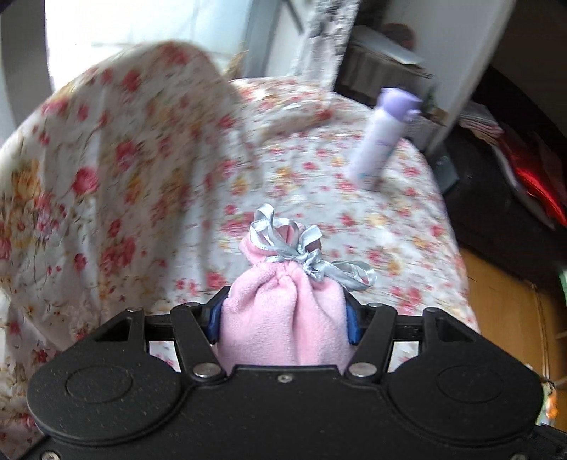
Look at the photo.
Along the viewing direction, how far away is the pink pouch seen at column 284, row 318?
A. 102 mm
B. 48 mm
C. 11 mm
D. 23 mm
A
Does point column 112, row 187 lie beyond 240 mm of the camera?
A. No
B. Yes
A
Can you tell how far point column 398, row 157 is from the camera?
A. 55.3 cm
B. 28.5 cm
A
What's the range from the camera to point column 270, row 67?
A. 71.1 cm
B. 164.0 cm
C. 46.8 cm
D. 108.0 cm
D
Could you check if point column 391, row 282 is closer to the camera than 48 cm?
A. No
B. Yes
B
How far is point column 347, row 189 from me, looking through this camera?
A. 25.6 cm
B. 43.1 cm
B
